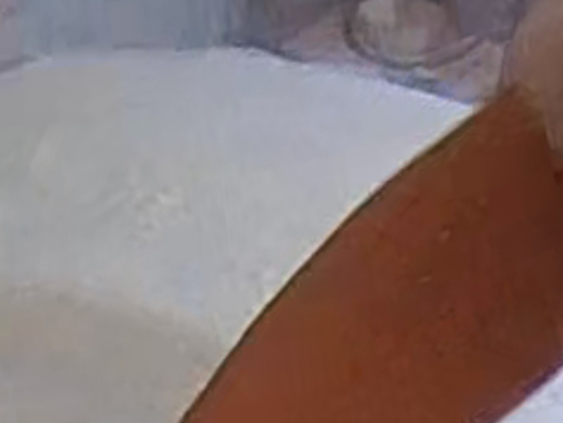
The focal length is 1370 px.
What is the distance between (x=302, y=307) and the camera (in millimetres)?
450

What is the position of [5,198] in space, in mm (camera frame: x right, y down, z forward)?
(-161, -8, 791)

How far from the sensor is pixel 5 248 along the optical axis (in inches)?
29.33

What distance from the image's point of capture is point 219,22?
1.566m

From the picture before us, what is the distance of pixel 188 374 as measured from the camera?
26.06 inches

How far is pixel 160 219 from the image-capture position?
79.5 centimetres

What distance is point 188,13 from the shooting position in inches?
58.85

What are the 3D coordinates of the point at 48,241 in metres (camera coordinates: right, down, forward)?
(-0.130, 0.016, 0.757)

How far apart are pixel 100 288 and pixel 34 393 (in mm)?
96

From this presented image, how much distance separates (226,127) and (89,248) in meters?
0.177

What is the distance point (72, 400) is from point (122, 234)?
14.6 cm

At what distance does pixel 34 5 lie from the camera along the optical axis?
3.928 ft

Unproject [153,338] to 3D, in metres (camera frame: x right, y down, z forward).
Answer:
(-0.064, 0.064, 0.686)

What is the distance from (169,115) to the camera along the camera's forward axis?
0.907 metres

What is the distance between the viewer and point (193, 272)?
2.440 ft
